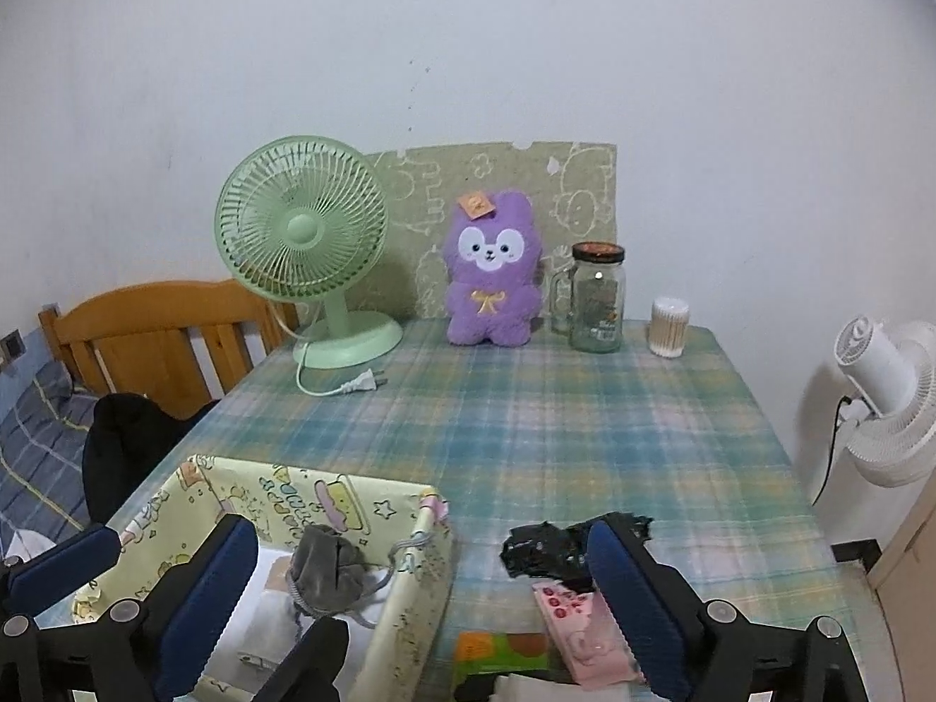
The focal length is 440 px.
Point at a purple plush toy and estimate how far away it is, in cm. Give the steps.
Pixel: (493, 275)
Opposite edges: (447, 268), (539, 268)
Size in pixels = 539 − 447 = 92 px
Real size ≈ 12.9 cm
Depth = focal length × real size / size in pixels = 440 × 12.9 / 92 = 61.7 cm
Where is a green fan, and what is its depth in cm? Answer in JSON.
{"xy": [313, 246], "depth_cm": 48.2}
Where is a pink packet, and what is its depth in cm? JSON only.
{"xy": [581, 631], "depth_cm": 23.3}
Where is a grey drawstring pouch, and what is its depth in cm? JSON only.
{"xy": [327, 575], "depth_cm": 24.7}
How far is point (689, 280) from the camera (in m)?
0.574
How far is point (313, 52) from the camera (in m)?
0.507
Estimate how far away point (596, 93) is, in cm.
46.5
